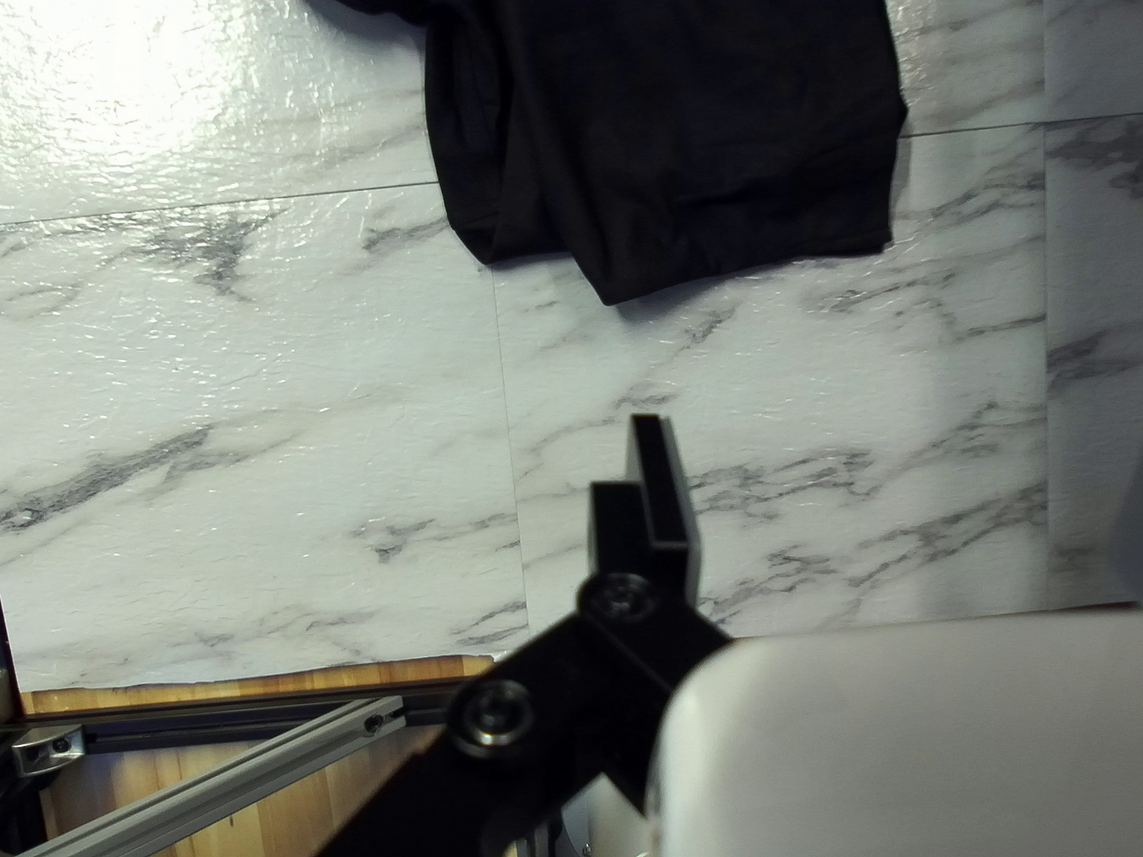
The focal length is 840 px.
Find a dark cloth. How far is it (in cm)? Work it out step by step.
Location: (666, 129)
Endpoints: (432, 151), (894, 151)
Apparent size = 894 - 432 = 462 px
Physical size ≈ 24.7 cm
Distance = focal length · physical size / apparent size = 840 · 24.7 / 462 = 44.9 cm
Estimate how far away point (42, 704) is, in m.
0.50
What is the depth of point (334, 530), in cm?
48.4
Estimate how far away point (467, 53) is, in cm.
42.9
